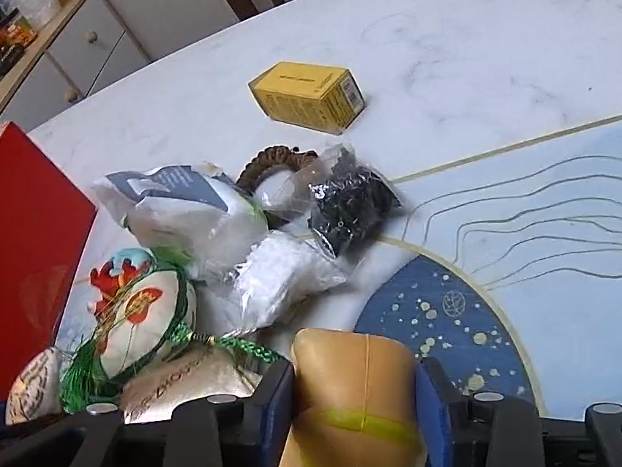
2 cm of clearance, enough for the yellow block at pixel (308, 96)? Reply YES or NO.
Answer: NO
How far into the scene is the yellow block at pixel (308, 96), counting from the camera? Use centimeters. Leave out the unit.
Answer: 32.8
